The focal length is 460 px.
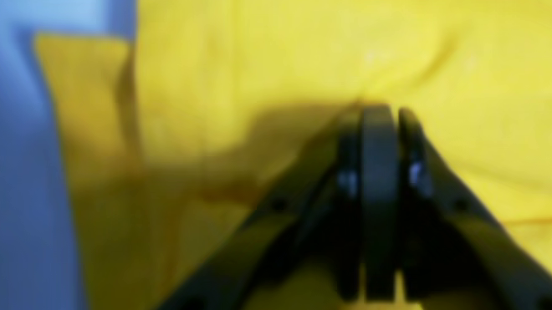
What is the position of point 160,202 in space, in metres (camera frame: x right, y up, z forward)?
(-0.030, -0.013, 0.132)

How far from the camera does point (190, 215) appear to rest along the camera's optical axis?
0.432 ft

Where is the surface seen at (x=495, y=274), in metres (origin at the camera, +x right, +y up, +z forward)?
(0.032, -0.018, 0.062)

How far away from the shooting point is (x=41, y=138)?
0.436 feet

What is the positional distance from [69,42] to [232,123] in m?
0.044

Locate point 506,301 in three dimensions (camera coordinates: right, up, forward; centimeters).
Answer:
(3.2, -2.0, 5.8)

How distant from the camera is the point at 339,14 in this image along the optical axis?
0.121 metres

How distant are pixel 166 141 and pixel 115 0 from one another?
37mm

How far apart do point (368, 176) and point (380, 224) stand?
10 millimetres

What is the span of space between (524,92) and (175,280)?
0.370 feet

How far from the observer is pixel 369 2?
12.0 cm

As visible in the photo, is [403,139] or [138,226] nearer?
[403,139]

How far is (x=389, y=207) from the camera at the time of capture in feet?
0.294

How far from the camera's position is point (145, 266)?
135 mm

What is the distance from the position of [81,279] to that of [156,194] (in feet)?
0.104

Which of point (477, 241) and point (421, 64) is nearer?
point (477, 241)

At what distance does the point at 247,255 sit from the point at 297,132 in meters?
0.058

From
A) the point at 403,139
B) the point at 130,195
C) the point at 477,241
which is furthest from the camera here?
the point at 130,195

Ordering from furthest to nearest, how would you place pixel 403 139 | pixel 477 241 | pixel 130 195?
1. pixel 130 195
2. pixel 403 139
3. pixel 477 241

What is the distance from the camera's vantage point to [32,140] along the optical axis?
5.24 inches

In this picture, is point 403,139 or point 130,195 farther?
point 130,195

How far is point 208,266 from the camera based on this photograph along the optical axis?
0.075 m

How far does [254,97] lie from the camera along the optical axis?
0.126 m
